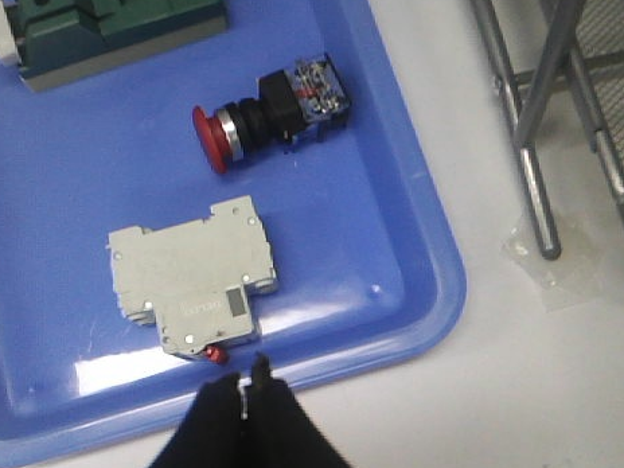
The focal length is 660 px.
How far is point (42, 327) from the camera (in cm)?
35.0
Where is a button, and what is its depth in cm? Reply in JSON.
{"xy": [266, 112], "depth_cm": 33.5}
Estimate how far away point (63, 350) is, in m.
0.35
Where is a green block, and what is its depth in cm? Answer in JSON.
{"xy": [113, 20], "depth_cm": 35.1}
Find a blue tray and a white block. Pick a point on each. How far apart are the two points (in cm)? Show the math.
Blue tray: pixel (401, 197), depth: about 33.0 cm
White block: pixel (194, 280), depth: about 31.6 cm
Difference in the image plane: about 11.1 cm
Depth difference = 33.0 - 31.6 = 1.4 cm
Total distance = sqrt(difference in the image plane^2 + depth difference^2) = sqrt(11.1^2 + 1.4^2) = 11.2 cm
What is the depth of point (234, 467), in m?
0.10
